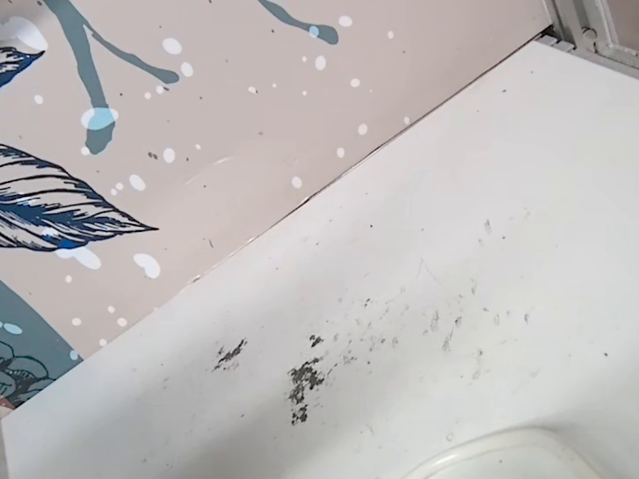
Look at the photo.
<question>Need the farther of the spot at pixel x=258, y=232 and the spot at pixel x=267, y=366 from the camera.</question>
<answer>the spot at pixel x=258, y=232</answer>
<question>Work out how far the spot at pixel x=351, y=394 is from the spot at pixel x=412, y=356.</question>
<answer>approx. 1.6 in</answer>
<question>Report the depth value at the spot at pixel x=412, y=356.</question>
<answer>approx. 12.6 in</answer>
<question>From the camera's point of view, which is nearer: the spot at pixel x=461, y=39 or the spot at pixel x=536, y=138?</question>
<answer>the spot at pixel x=536, y=138</answer>
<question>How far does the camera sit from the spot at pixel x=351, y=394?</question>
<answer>approx. 12.9 in</answer>
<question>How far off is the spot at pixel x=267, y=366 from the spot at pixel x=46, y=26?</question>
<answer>approx. 12.7 in</answer>
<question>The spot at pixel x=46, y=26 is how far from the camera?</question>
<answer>approx. 20.3 in</answer>
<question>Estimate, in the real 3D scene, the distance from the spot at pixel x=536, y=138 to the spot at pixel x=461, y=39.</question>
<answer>approx. 7.4 in</answer>
